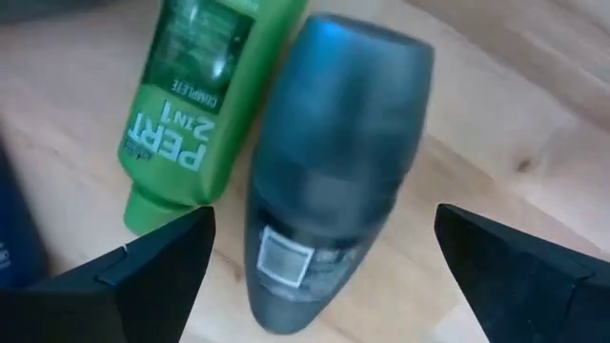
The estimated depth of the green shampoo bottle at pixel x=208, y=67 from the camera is 84 mm.
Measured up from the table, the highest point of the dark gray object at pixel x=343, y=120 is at 34 mm.
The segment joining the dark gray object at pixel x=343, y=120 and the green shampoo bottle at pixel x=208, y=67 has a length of 39 mm.
